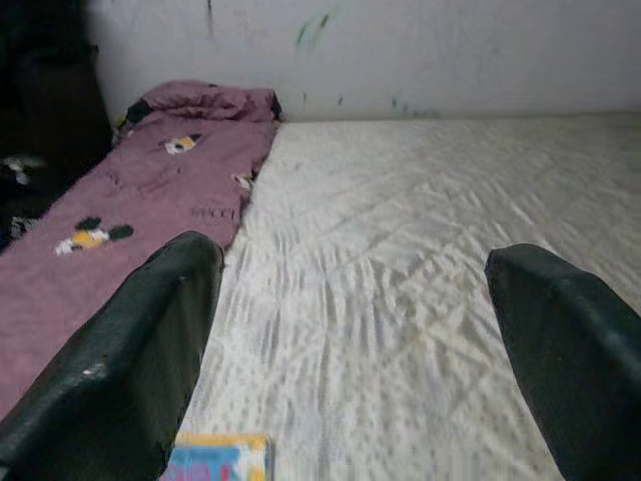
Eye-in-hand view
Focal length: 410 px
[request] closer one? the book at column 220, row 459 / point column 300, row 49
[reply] The book at column 220, row 459.
